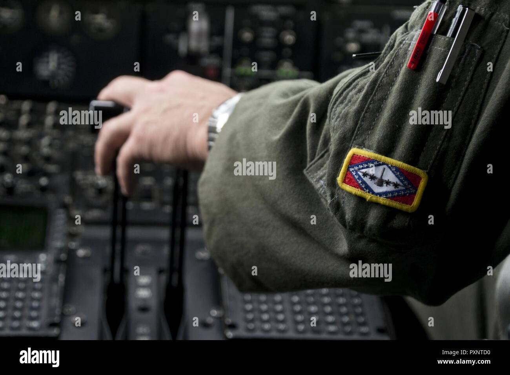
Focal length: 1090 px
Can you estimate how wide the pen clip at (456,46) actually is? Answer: 0.6 centimetres, roughly.
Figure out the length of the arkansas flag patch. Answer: Looks like 5.5 centimetres.
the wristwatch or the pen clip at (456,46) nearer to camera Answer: The pen clip is closer to the camera.
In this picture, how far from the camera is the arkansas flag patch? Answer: Maybe 70.0 centimetres.
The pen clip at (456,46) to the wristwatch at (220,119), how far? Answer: It's about 25.4 centimetres.
